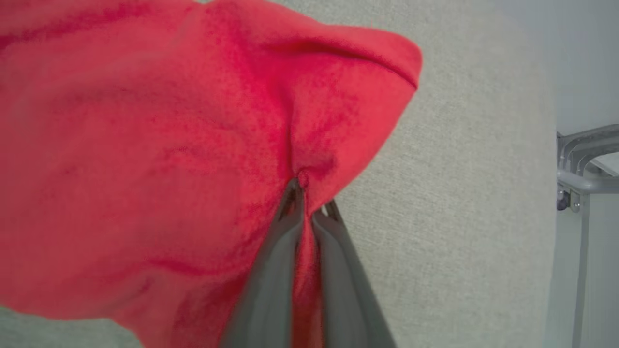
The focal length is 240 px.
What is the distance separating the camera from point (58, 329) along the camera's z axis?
10.4 cm
